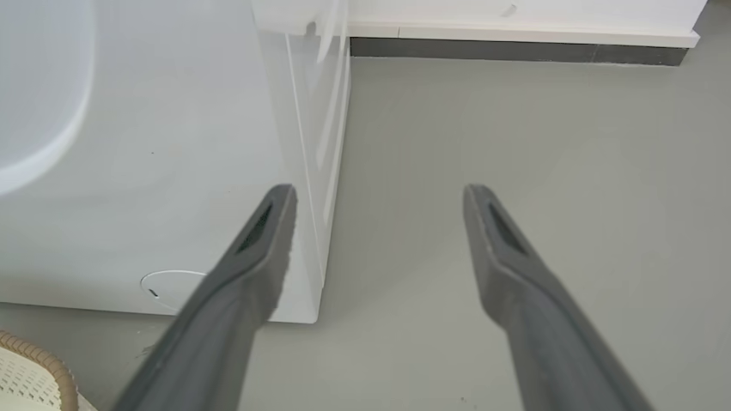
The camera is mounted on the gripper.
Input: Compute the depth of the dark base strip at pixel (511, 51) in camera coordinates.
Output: Approximately 83.2 centimeters.
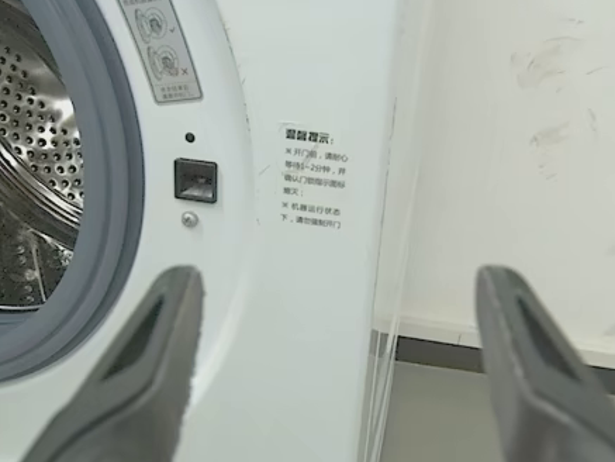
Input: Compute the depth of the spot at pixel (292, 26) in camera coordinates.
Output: Approximately 30.2 centimeters.
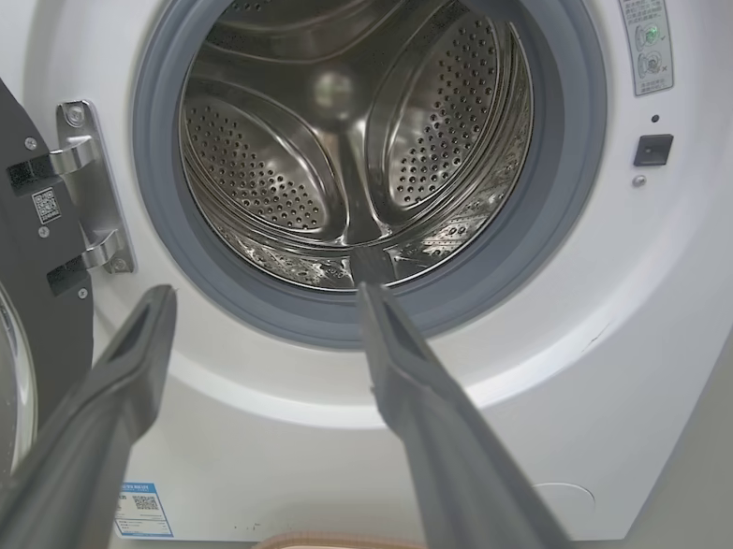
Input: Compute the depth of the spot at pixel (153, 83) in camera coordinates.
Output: Approximately 30.2 centimeters.
